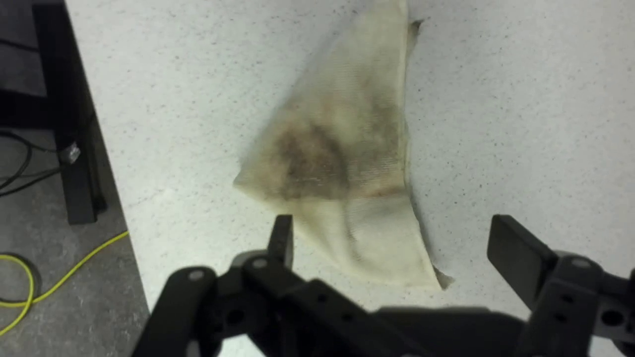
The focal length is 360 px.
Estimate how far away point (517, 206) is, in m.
0.359
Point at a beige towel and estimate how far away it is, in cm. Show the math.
Position in the image: (325, 166)
Edge pixels: (247, 157), (406, 144)
Size in the image = √((406 − 247)² + (157 − 144)²) = 160 px
True size ≈ 13.9 cm
Depth = focal length × true size ÷ size in the image = 360 × 13.9 ÷ 160 = 31.3 cm
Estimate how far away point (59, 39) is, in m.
1.013
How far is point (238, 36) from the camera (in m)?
0.290
